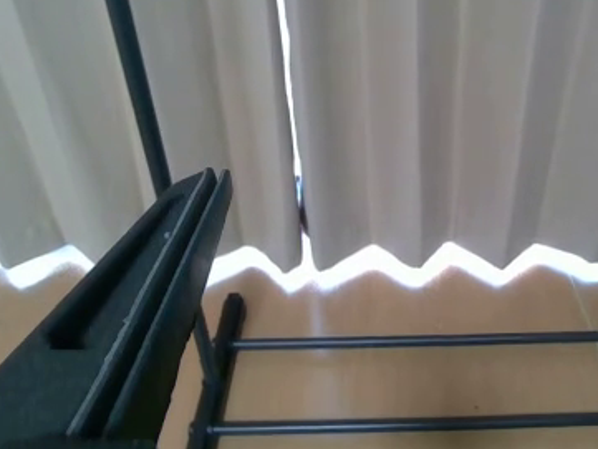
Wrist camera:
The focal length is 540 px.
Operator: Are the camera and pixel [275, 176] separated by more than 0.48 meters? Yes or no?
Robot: Yes
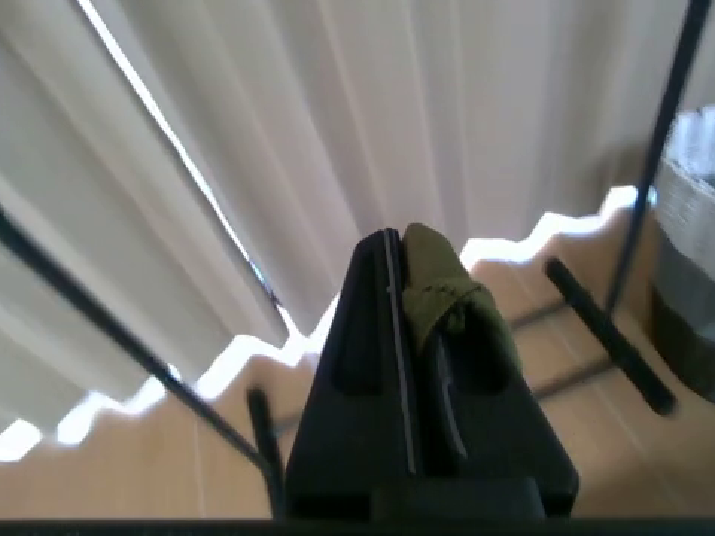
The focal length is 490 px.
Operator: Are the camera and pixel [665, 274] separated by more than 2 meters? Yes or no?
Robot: No
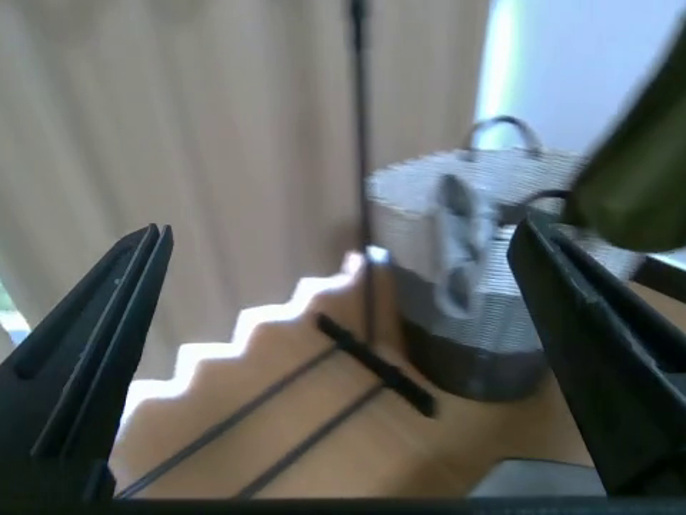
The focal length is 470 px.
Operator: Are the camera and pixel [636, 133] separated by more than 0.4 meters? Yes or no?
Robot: Yes
